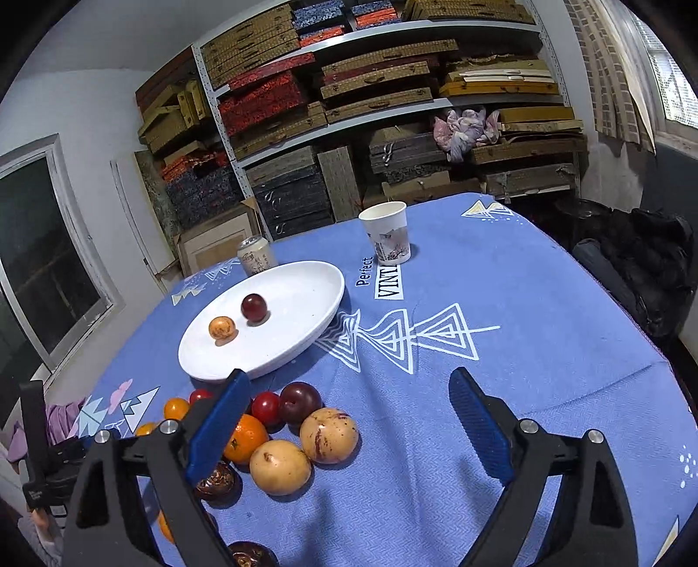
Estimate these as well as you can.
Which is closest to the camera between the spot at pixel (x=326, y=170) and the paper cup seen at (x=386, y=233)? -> the paper cup seen at (x=386, y=233)
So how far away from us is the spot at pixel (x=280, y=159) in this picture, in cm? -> 126.6 cm
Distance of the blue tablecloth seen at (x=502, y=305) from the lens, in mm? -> 258 mm
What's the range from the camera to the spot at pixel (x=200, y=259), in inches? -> 57.5 in
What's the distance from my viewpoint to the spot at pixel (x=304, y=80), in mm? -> 1064 mm
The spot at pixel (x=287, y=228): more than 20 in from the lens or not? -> yes
